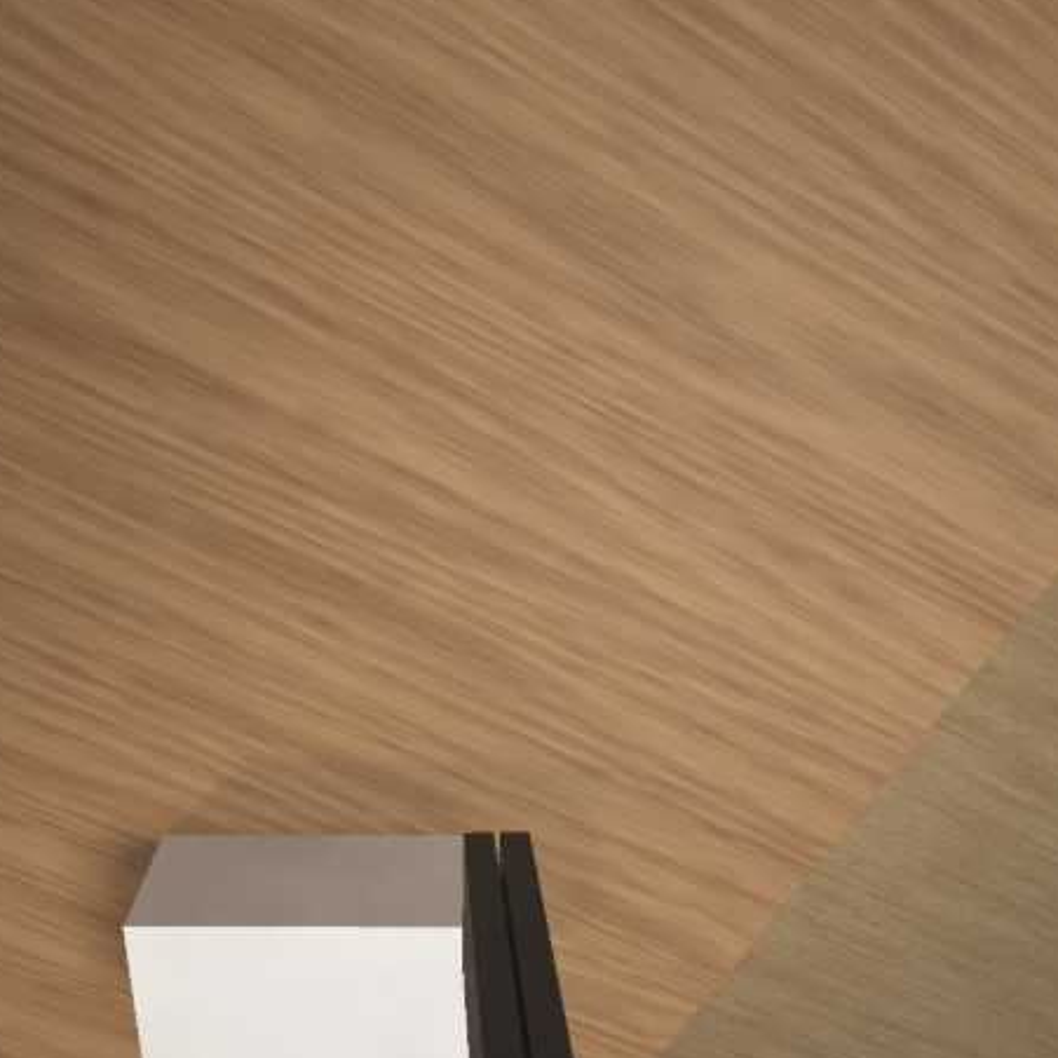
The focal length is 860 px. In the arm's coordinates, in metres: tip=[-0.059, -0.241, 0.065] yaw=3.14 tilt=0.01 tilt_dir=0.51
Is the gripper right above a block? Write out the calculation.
Block: at (301, 955)
Going straight down, the gripper lands at: (454, 524)
Error right in the image ≈ -0.048 m
Error up in the image ≈ -0.126 m
Image right, in the arm's axes = (cos(yaw), sin(yaw)) = (cos(3.14), sin(3.14)) = (-1.000, 0.002)
Image up, in the arm's axes = (-sin(yaw), cos(yaw)) = (-0.002, -1.000)
Move = error right * image right + error up * image up = -0.048 * (-1.000, 0.002) + (-0.126) * (-0.002, -1.000) = (0.048, 0.126) m
New position = tip + move = (-0.059, -0.241) + (0.048, 0.126) = (-0.011, -0.115) m
Distance to move = sqrt(0.048^2 + 0.126^2) = 0.135 m
Lined up (within 0.02 m)? 0.135 >= 0.02, so no
